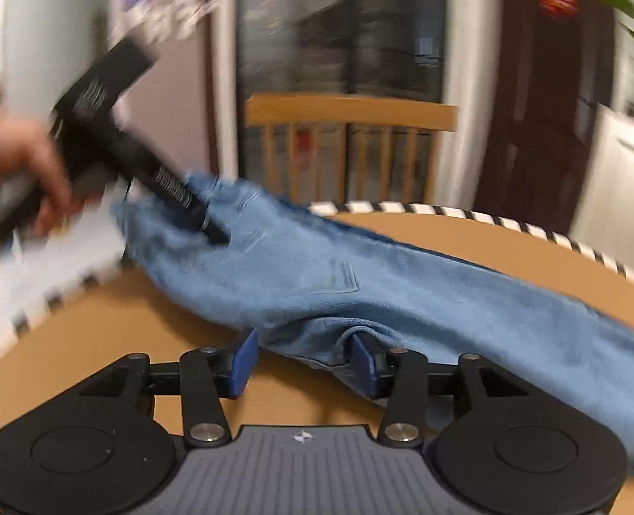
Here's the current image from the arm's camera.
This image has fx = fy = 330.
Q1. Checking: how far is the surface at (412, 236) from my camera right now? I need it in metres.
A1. Approximately 0.340 metres.

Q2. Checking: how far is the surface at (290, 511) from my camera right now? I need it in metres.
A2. Approximately 0.038 metres.

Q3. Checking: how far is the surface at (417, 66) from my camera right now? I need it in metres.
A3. Approximately 1.836 metres.

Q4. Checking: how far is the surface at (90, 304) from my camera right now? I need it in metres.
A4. Approximately 0.220 metres.

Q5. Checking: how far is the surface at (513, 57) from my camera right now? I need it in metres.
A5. Approximately 1.496 metres.

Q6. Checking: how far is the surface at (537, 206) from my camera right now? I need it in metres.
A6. Approximately 1.627 metres.

